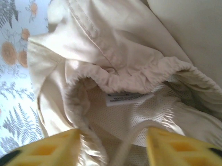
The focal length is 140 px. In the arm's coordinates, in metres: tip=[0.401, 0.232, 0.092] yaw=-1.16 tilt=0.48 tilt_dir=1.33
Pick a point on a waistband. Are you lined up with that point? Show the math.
Waistband: pixel (138, 74)
Going straight down, the gripper lands at: (128, 115)
Error right in the image ~ 0.011 m
Error up in the image ~ 0.039 m
Image right, in the arm's axes = (cos(yaw), sin(yaw)) = (cos(-1.16), sin(-1.16)) = (0.399, -0.917)
Image up, in the arm's axes = (-sin(yaw), cos(yaw)) = (0.917, 0.399)
Move = error right * image right + error up * image up = 0.011 * (0.399, -0.917) + 0.039 * (0.917, 0.399) = (0.040, 0.005) m
Target = tip + move = (0.401, 0.232) + (0.040, 0.005) = (0.441, 0.237) m
Length of the move = sqrt(0.040**2 + 0.005**2) = 0.040 m
Lined up (within 0.02 m)? 0.040 >= 0.02, so no
